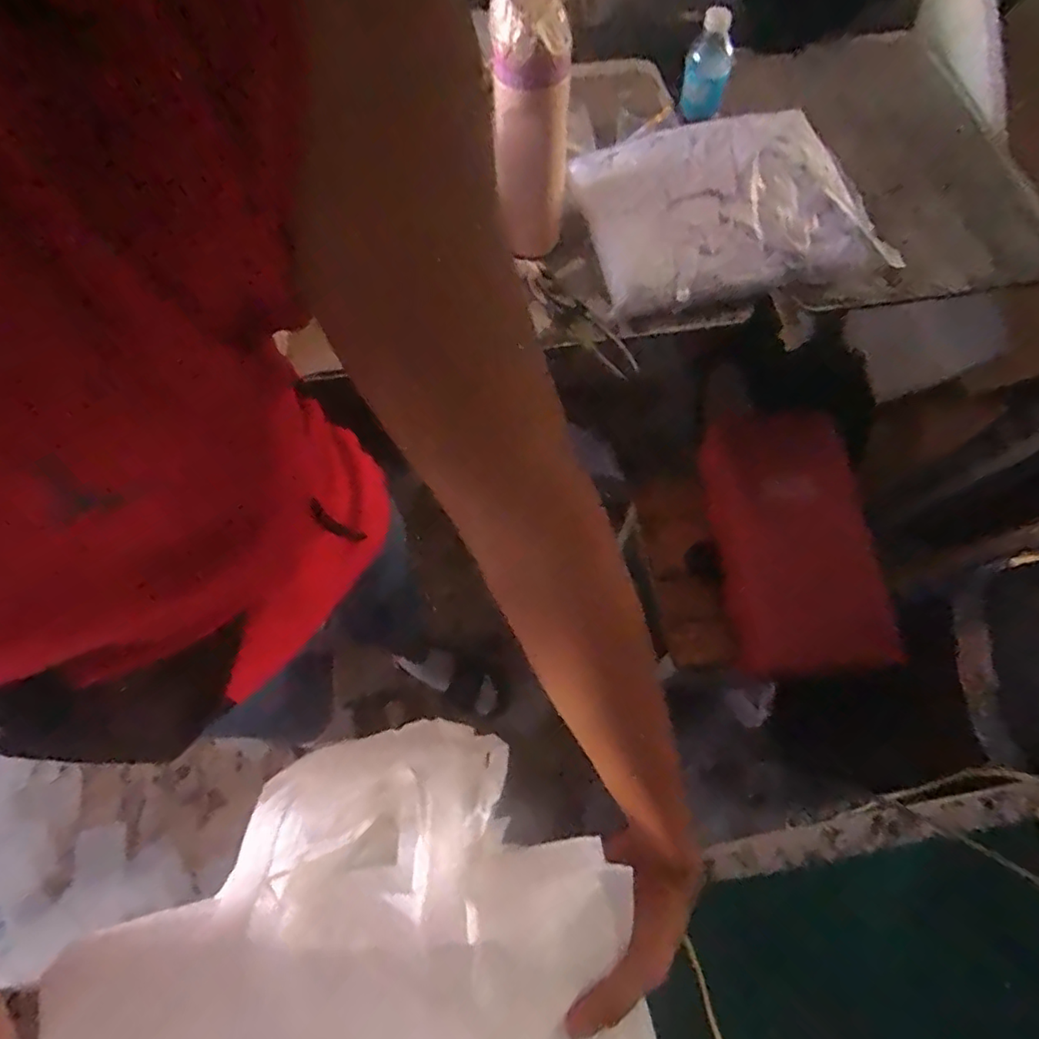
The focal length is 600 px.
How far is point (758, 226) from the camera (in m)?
0.705
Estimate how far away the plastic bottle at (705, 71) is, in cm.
81.9
